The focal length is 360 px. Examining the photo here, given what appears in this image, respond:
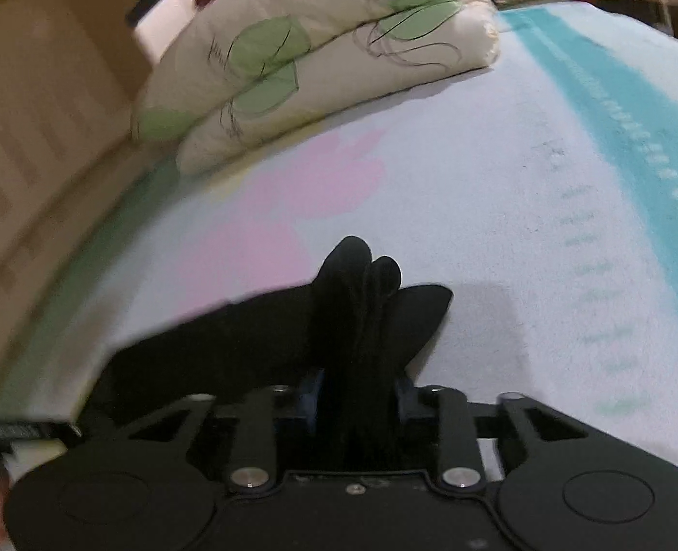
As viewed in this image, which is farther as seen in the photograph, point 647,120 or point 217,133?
point 217,133

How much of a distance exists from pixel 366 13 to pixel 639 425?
1.748 feet

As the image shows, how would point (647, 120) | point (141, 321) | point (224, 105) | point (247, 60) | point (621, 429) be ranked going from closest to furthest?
point (621, 429)
point (647, 120)
point (141, 321)
point (247, 60)
point (224, 105)

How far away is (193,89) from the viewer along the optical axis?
0.528 m

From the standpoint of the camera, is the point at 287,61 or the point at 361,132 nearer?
the point at 361,132

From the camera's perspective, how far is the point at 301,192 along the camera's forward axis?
36.7 cm

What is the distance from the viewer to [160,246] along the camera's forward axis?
19.80 inches

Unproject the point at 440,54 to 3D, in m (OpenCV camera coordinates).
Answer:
(0.128, -0.292, 0.401)

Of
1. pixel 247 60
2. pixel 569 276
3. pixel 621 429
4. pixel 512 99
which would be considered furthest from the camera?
pixel 247 60

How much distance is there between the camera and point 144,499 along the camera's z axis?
1.79 inches

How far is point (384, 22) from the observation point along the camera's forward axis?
41.5 centimetres

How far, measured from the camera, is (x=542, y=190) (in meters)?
0.202

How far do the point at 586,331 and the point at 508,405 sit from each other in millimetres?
83

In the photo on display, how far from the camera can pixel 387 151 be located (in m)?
0.339

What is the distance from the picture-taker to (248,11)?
422 mm

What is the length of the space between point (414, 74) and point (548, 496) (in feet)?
1.641

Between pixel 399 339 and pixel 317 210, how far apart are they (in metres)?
0.196

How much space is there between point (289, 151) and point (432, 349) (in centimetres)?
39.9

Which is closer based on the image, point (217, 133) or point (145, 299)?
point (145, 299)

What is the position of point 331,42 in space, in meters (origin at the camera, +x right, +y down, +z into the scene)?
(-0.015, -0.342, 0.456)

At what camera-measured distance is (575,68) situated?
0.985 feet

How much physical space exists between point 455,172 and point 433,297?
131 mm

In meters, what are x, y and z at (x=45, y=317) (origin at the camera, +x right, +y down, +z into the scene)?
(-0.722, 0.093, 0.669)
